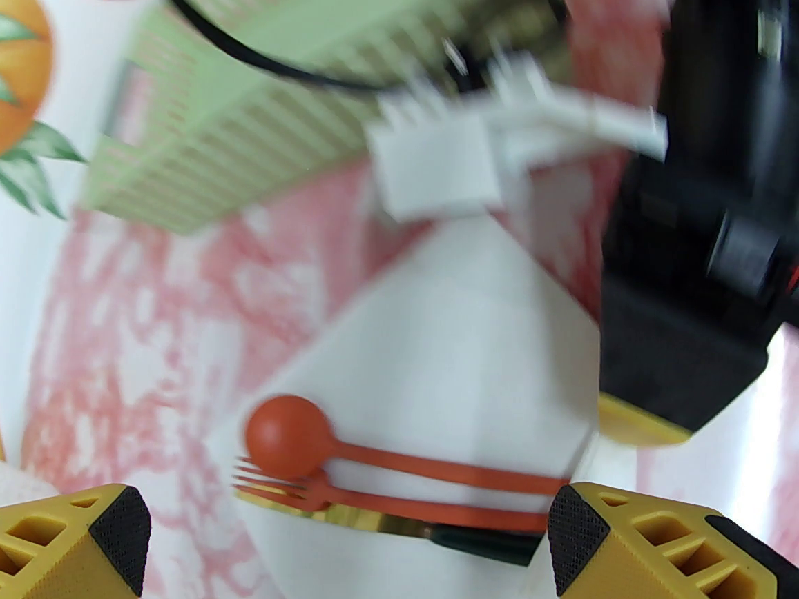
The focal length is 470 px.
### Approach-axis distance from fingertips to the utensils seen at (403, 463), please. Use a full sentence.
Projected onto the approach axis, the distance from the fingertips to the utensils seen at (403, 463) comes to 7.1 centimetres.

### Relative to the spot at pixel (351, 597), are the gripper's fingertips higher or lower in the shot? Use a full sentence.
The gripper's fingertips are higher in the shot.

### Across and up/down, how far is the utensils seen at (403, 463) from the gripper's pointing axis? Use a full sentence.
To center the utensils seen at (403, 463) on the tool axis, the gripper moves 3.3 centimetres to the right and 6.9 centimetres down.

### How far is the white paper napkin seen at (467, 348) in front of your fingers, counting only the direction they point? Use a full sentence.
In the pointing direction, the distance still to close between the jaws and the white paper napkin seen at (467, 348) is 9.6 centimetres.

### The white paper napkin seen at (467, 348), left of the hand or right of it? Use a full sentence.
To center on the white paper napkin seen at (467, 348), the arm must translate right.

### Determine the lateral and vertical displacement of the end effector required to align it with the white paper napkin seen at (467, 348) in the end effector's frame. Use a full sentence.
Aligning the claw with the white paper napkin seen at (467, 348) in the tool frame takes 6.1 centimetres to the right and 2.7 centimetres down.

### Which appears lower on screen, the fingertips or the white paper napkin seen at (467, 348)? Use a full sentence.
In the picture, the fingertips appear lower than the white paper napkin seen at (467, 348).

